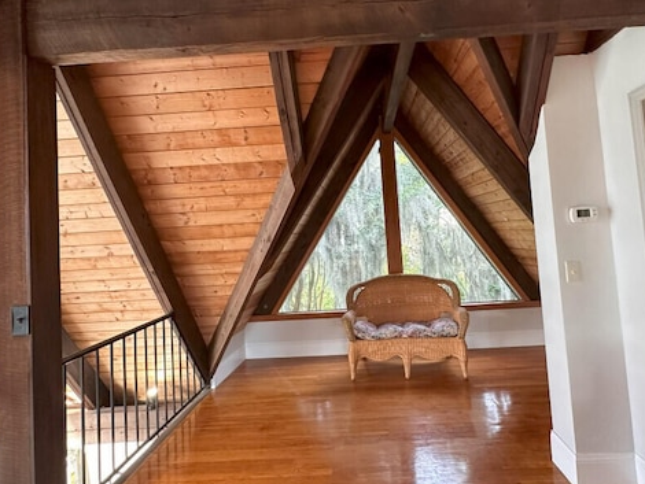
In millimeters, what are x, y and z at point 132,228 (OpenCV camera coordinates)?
(-1213, -96, 3280)

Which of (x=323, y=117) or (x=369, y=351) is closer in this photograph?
(x=323, y=117)

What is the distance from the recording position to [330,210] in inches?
225

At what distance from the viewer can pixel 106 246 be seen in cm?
357

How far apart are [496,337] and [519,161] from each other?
2910 mm

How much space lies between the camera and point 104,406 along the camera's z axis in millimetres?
5272

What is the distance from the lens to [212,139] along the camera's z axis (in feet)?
10.0

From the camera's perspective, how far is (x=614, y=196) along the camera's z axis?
241 cm

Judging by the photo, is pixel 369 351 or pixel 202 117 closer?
pixel 202 117

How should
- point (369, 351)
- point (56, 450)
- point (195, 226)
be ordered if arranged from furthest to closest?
point (369, 351)
point (195, 226)
point (56, 450)

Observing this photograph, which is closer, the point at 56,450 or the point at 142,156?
the point at 56,450

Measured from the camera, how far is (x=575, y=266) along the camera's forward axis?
8.12 feet

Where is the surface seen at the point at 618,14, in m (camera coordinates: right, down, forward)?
(1.19, -0.92, 1.86)

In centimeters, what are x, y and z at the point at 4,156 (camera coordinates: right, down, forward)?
(-126, -34, 204)

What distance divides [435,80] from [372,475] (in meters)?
2.66

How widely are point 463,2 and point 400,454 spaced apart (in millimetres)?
2501

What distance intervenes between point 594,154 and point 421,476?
195cm

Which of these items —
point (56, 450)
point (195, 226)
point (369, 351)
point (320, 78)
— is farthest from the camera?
point (369, 351)

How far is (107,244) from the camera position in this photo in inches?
140

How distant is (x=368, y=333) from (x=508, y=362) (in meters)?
1.51

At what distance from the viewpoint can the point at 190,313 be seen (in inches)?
168

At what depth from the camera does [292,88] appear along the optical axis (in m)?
2.73

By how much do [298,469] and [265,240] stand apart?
1.49 metres
